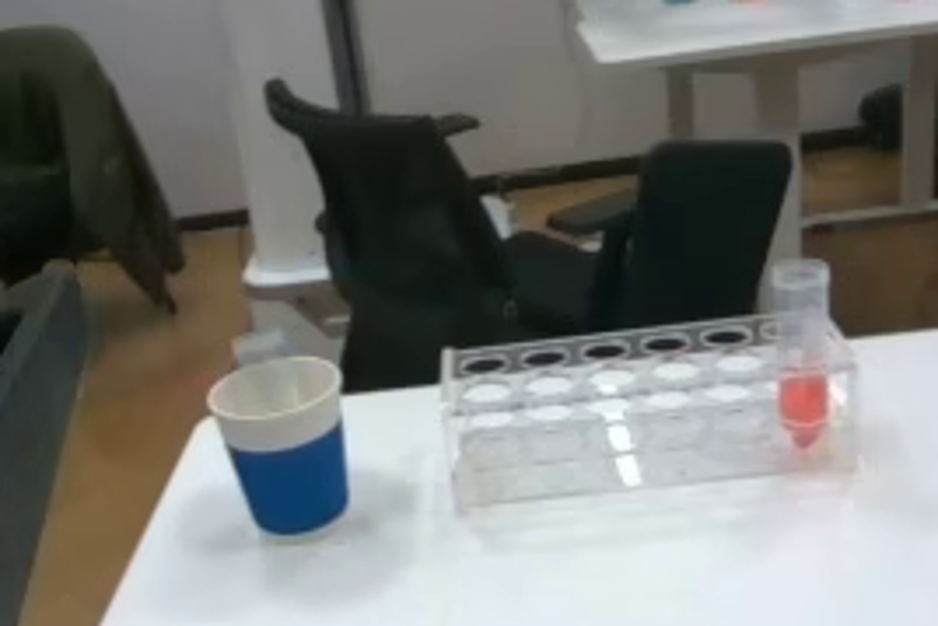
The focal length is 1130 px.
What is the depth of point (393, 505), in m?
0.689
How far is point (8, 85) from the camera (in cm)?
280.7
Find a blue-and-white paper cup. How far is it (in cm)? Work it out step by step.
Pixel: (271, 403)
Endpoints: (273, 362), (283, 533)
Apparent size = √((283 − 273)² + (533 − 362)²) = 171 px
True size ≈ 10.2 cm
Distance = focal length × true size ÷ apparent size = 1130 × 10.2 ÷ 171 = 67.4 cm
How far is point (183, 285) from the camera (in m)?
3.217
